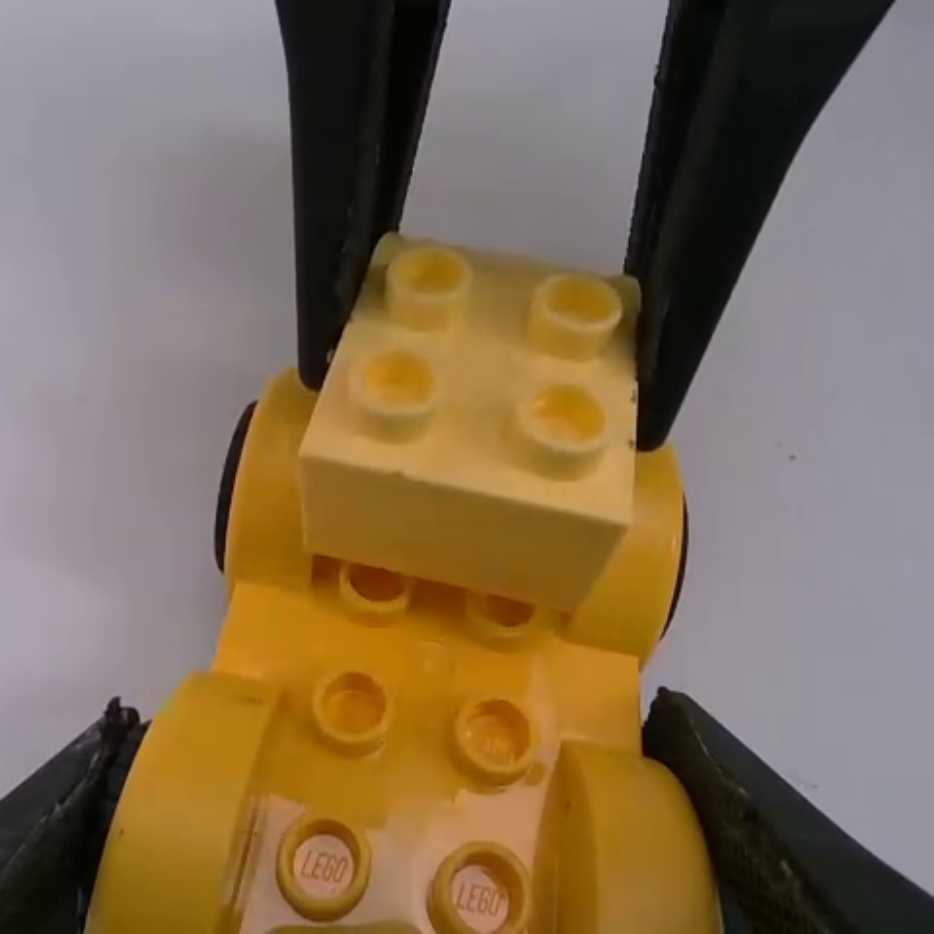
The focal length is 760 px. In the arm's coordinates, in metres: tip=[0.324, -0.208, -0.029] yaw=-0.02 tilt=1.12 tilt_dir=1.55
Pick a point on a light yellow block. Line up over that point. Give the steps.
Light yellow block: pixel (477, 409)
Spot straight below the gripper: (362, 750)
Error right in the picture ≈ 0.012 m
Error up in the picture ≈ 0.023 m
Picture right, in the arm's axes = (cos(yaw), sin(yaw)) = (cos(-0.02), sin(-0.02)) = (1.000, -0.020)
Picture up, in the arm's axes = (-sin(yaw), cos(yaw)) = (0.020, 1.000)
Move = error right * picture right + error up * picture up = 0.012 * (1.000, -0.020) + 0.023 * (0.020, 1.000) = (0.012, 0.023) m
Target = tip + move = (0.324, -0.208) + (0.012, 0.023) = (0.336, -0.185) m
Length of the move = sqrt(0.012^2 + 0.023^2) = 0.026 m
Lined up before moving (within 0.02 m)? 0.026 >= 0.02, so no
